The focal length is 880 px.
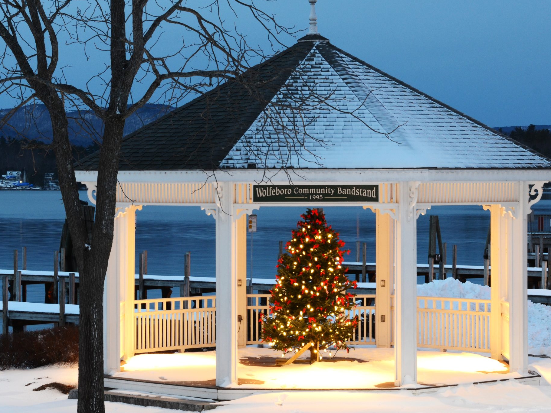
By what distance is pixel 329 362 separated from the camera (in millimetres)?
13268

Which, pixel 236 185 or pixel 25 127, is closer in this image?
pixel 25 127

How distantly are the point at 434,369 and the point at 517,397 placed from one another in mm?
1691

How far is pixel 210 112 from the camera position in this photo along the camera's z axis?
12.5 m

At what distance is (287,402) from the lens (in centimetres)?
1052

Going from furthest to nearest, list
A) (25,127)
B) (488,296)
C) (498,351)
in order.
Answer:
(488,296) > (498,351) > (25,127)

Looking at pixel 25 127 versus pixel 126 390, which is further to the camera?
pixel 126 390

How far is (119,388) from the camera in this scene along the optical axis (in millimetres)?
11749

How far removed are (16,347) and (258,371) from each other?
569cm

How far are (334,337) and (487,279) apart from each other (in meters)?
18.8

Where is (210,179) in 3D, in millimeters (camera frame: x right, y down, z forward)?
(-828, -346, 11190)

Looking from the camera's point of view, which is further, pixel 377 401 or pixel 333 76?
pixel 333 76

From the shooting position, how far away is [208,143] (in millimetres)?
11530

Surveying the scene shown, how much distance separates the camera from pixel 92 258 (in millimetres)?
9366

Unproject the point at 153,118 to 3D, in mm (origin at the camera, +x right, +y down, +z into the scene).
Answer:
(-1720, -1248, 12356)

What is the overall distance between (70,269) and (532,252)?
79.8 feet

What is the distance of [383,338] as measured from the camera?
48.4 ft

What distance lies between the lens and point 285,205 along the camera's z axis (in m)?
10.9

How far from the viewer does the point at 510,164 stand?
11.8 meters

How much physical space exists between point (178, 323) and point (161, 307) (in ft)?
63.5

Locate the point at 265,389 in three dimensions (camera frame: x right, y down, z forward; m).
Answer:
(-0.13, 2.34, 11.19)

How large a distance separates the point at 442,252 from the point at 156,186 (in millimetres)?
22688

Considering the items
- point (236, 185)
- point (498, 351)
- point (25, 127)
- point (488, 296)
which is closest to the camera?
point (25, 127)
